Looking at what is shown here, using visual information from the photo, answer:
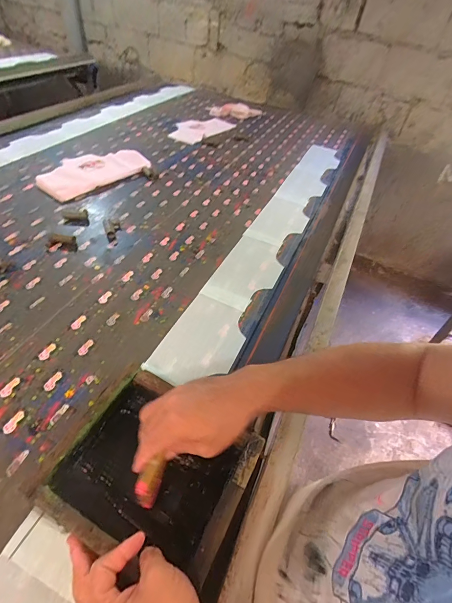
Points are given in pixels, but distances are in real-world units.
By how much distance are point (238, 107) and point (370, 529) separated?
1792mm

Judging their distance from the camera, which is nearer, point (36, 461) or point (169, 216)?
point (36, 461)

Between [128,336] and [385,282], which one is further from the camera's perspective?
[385,282]

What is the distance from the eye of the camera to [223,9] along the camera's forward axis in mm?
2144

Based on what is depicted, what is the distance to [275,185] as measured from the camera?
1.08m

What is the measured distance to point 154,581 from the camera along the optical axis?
307 millimetres

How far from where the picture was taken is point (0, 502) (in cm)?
41.1

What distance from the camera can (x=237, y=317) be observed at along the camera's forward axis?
66.3 cm

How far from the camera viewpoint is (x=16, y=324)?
0.60 metres

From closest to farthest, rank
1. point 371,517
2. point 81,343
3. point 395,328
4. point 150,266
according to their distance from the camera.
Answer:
1. point 371,517
2. point 81,343
3. point 150,266
4. point 395,328

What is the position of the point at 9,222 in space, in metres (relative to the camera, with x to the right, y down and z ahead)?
(-0.551, -0.201, 0.817)

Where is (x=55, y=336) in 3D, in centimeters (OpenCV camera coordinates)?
(-31.3, 6.3, 59.2)

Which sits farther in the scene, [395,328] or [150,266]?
[395,328]

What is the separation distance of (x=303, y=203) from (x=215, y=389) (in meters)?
0.83

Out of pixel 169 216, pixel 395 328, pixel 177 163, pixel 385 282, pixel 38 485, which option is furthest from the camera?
pixel 385 282

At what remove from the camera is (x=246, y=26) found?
7.101ft

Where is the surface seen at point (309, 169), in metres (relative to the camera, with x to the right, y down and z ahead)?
(0.320, -0.505, 1.229)

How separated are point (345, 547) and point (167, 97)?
6.497 ft

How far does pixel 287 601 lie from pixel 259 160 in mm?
1253

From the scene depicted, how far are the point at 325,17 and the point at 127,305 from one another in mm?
2165

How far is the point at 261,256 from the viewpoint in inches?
31.93

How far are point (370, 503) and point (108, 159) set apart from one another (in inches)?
45.50

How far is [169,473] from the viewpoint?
451 mm
